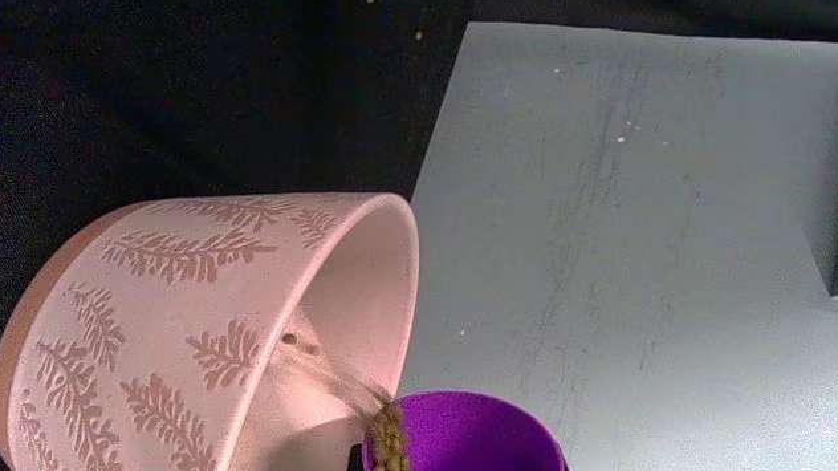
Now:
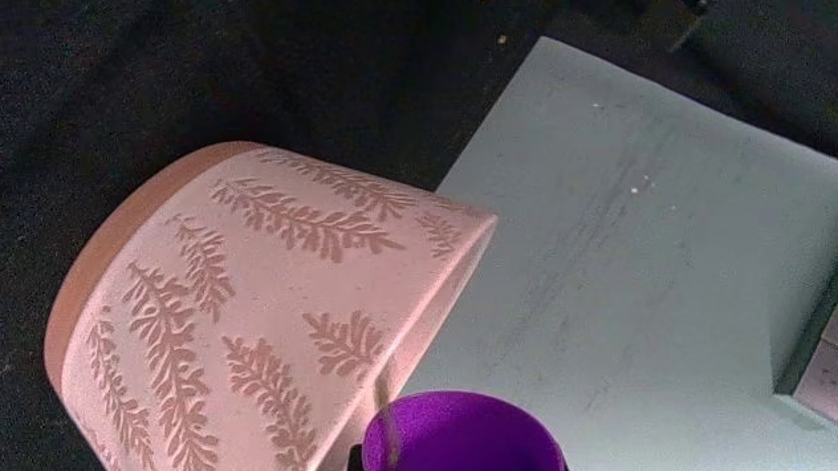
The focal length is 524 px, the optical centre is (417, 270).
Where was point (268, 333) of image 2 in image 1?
[158, 367]
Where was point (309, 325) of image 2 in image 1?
[192, 347]
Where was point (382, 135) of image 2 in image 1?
[315, 160]
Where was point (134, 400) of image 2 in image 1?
[65, 469]
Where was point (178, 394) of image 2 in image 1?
[95, 451]
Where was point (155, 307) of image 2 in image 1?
[63, 375]
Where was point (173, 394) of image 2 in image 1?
[91, 452]
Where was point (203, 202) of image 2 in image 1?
[93, 265]
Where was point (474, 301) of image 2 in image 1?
[496, 296]
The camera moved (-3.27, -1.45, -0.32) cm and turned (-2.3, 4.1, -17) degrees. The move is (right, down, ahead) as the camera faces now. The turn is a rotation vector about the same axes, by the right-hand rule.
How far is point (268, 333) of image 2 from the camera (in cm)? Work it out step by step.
In image 1: (158, 367)
Lens distortion: small
Without the rotation = (158, 367) rotated by (2.3, -4.1, 17) degrees = (96, 261)
Parallax in x = 96 - 268 = -172 px
Pixels from centre = 96 - 417 = -321 px
Depth = (focal length * move right - pixels from centre * move ahead) / parallax = (524 * (-3.27) - (-321) * (-0.32)) / (-172) = (-1713.48 - 102.72) / (-172) = -1816.2 / (-172) = 10.6 cm
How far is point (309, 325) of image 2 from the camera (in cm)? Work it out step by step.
In image 1: (192, 347)
Lens distortion: small
Without the rotation = (192, 347) rotated by (2.3, -4.1, 17) degrees = (137, 251)
Parallax in x = 137 - 309 = -172 px
Pixels from centre = 137 - 417 = -280 px
Depth = (focal length * move right - pixels from centre * move ahead) / parallax = (524 * (-3.27) - (-280) * (-0.32)) / (-172) = (-1713.48 - 89.6) / (-172) = -1803.08 / (-172) = 10.5 cm
